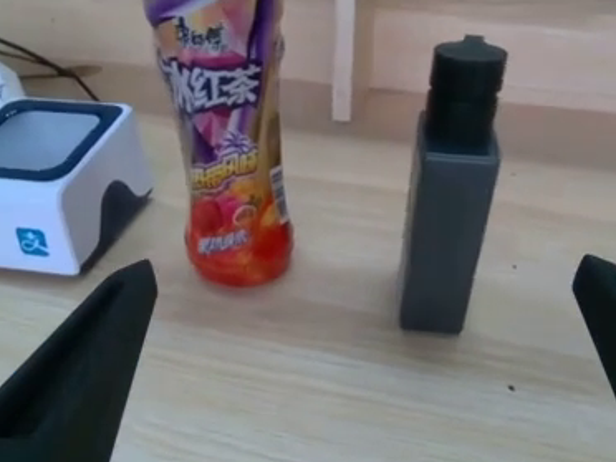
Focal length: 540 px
Measured along its longest side, the dark pump bottle is about 6 inches.
